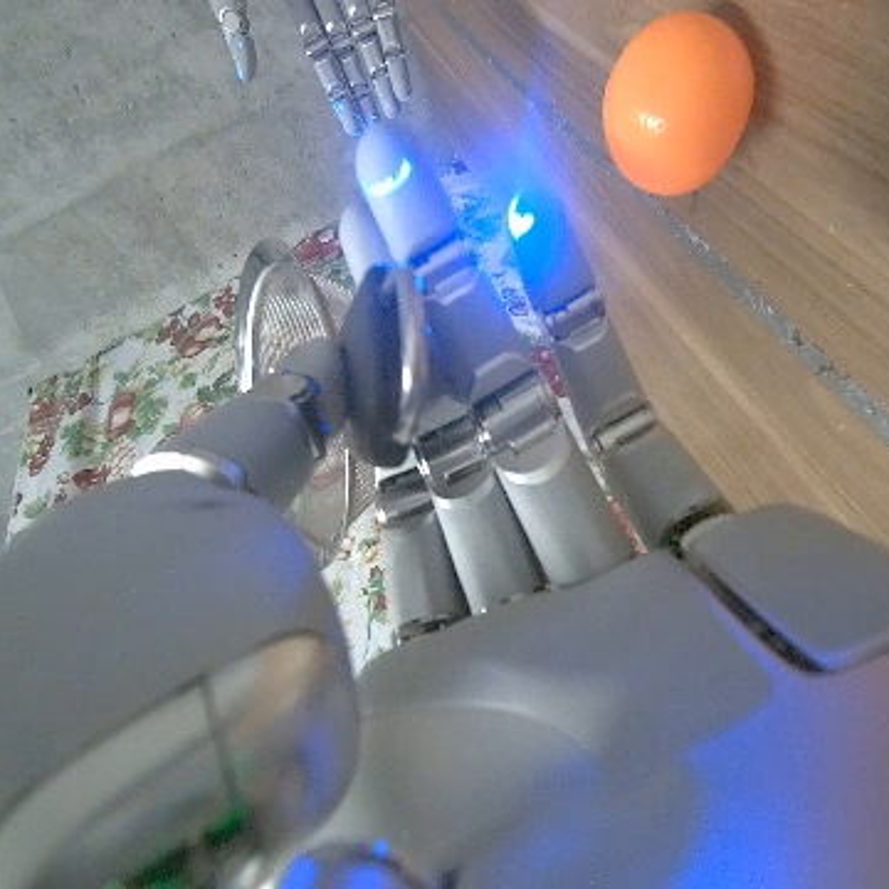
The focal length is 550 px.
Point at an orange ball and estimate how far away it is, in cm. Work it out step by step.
Pixel: (680, 100)
Endpoints: (603, 103), (751, 103)
Size in pixels = 751 - 603 = 148 px
Real size: about 7.0 cm
Distance = focal length * real size / size in pixels = 550 * 7.0 / 148 = 26.0 cm
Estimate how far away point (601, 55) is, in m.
0.404
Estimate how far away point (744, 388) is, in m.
0.421
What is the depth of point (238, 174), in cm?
94.3
